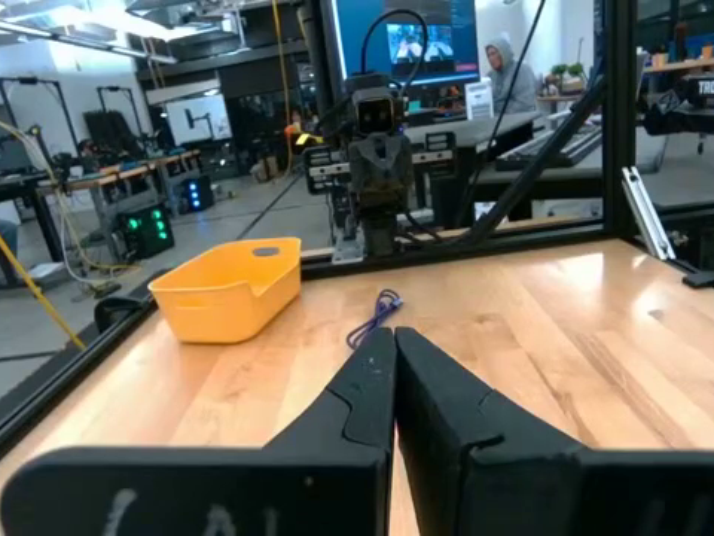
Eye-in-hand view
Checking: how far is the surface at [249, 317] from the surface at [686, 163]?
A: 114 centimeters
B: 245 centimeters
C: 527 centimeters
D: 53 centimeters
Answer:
C
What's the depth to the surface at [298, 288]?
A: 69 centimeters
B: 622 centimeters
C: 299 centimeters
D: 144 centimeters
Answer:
A
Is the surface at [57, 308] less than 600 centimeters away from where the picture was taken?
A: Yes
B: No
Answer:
A
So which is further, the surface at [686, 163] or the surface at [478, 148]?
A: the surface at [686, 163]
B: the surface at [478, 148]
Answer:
A
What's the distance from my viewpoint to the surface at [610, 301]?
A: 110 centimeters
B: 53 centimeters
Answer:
B
